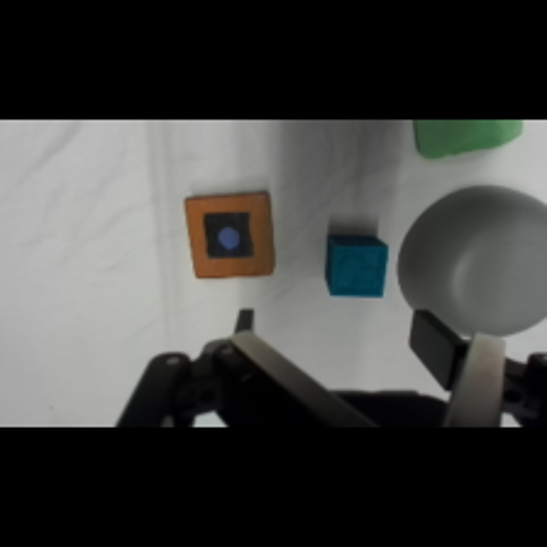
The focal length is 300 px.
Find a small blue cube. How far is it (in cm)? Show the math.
Location: (355, 267)
Edge pixels: (328, 266), (387, 266)
Size in the image = 387 − 328 = 59 px
Real size ≈ 6.0 cm
Depth = focal length × real size / size in the image = 300 × 6.0 / 59 = 30.5 cm
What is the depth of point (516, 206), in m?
0.30
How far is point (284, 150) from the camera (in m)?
0.32
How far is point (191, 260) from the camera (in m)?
0.33
